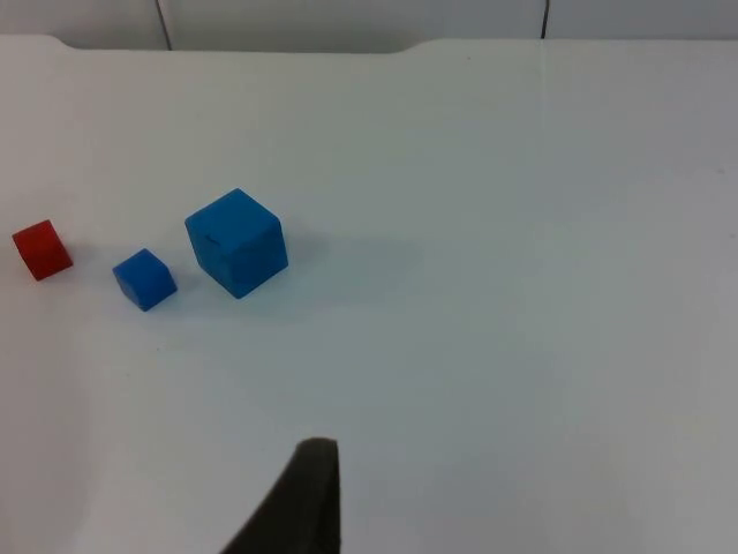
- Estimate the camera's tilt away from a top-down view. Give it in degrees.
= 43
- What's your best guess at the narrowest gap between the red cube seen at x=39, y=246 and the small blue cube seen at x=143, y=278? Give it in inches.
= 2.2
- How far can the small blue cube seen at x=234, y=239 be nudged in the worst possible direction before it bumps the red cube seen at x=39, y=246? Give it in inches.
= 3.9
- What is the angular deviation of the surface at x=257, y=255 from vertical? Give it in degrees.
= 2
